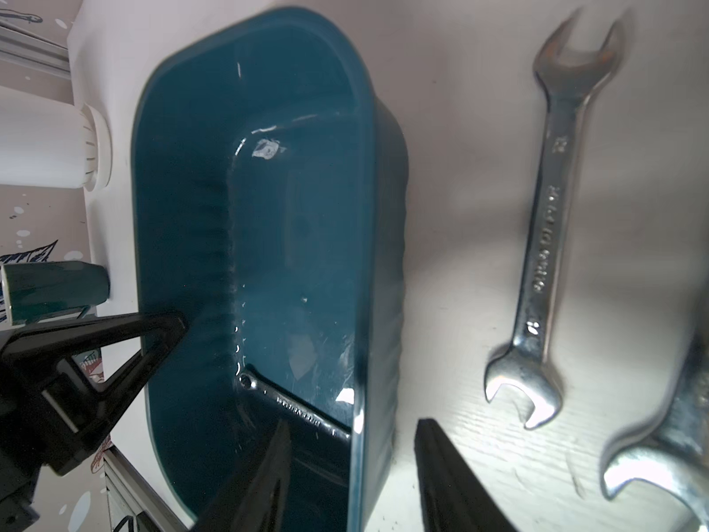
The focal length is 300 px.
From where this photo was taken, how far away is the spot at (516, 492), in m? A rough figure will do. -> About 0.14 meters
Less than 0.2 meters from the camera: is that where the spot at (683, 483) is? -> Yes
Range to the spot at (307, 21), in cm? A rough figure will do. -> About 11 centimeters
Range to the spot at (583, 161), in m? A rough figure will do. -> About 0.12 meters
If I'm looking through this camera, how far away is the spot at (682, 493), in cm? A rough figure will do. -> About 11 centimeters
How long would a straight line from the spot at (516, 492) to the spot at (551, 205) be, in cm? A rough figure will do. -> About 12 centimeters
